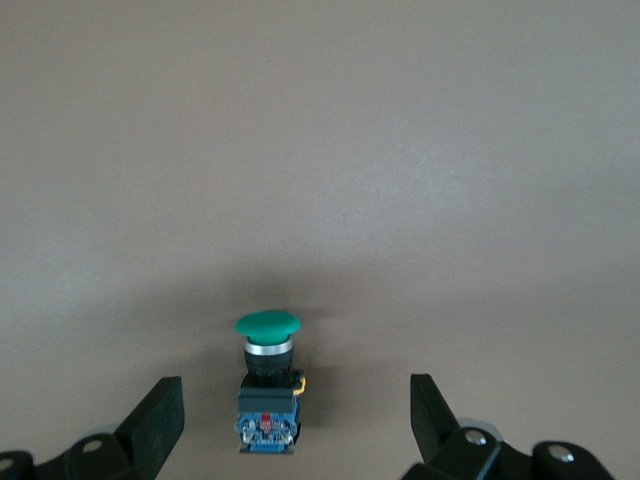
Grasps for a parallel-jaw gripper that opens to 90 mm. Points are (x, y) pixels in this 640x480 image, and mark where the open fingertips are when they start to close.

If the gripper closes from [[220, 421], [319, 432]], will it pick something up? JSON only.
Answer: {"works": true}

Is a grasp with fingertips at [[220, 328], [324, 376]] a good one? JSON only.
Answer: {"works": true}

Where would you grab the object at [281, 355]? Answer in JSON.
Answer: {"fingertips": [[228, 374], [323, 375]]}

